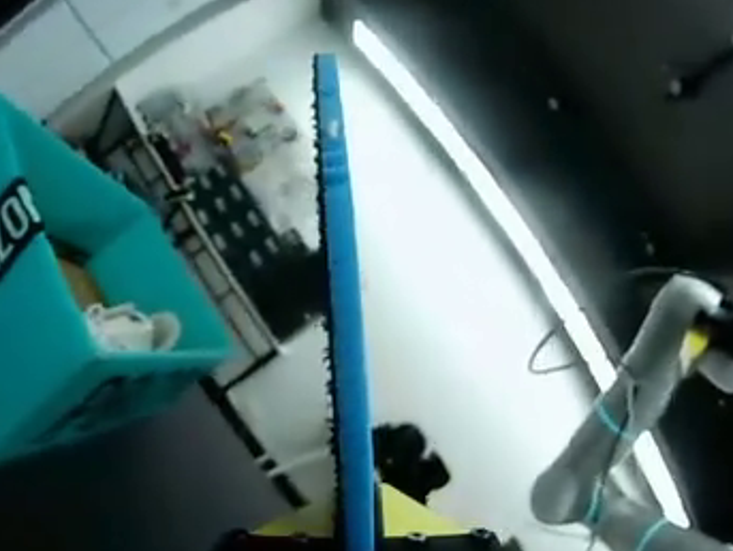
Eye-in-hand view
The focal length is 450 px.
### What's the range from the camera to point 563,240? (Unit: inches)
about 122.6 inches

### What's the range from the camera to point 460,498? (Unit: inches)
about 120.8 inches

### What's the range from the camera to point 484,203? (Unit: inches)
about 136.0 inches

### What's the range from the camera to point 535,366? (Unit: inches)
about 128.9 inches

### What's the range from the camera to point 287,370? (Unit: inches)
about 122.7 inches

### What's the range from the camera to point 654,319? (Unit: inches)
about 20.4 inches

